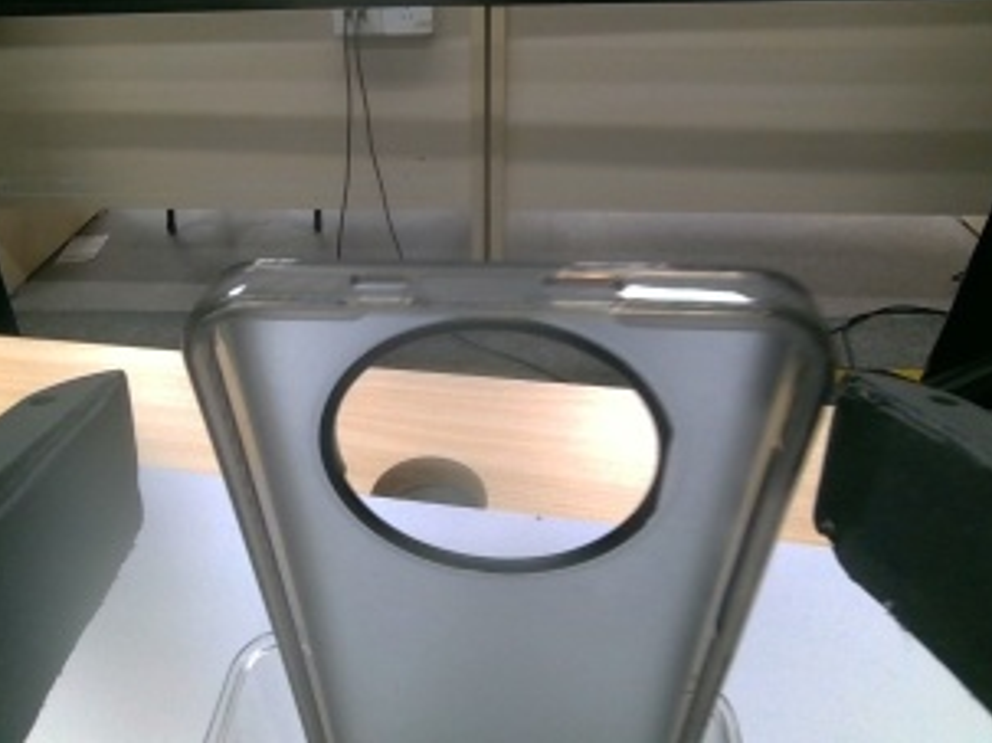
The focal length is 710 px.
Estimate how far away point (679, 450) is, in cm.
9.6
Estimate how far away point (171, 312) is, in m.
1.67
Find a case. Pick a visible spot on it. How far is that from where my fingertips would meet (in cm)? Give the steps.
Where the fingertips would meet: pixel (467, 390), depth ≈ 11.2 cm
Case: pixel (554, 643), depth ≈ 12.7 cm
Forward = object depth − fingertip depth = 12.7 − 11.2 = 1.5 cm
Right of the fingertips ≈ 1.7 cm
Down from the fingertips ≈ 4.6 cm
Total distance = √(forward² + right² + down²) = √(1.5² + 1.7² + 4.6²) = 5.1 cm
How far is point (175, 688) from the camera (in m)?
0.22
